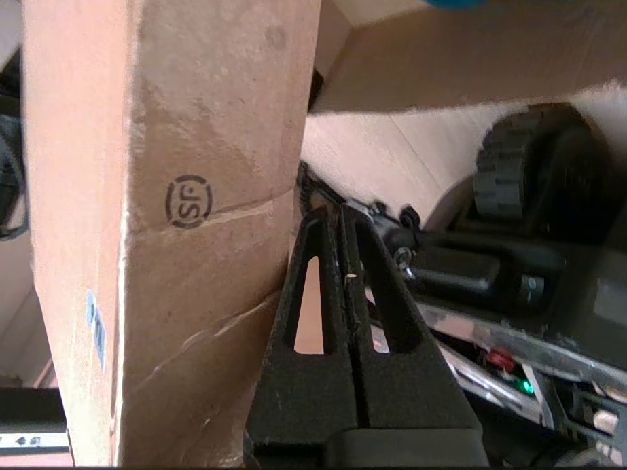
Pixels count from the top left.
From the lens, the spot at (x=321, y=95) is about 0.473 m away.
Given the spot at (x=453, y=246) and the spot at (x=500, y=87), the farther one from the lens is the spot at (x=453, y=246).
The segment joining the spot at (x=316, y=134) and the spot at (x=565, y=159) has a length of 0.466 m.
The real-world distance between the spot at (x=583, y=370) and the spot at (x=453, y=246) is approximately 0.148 m.
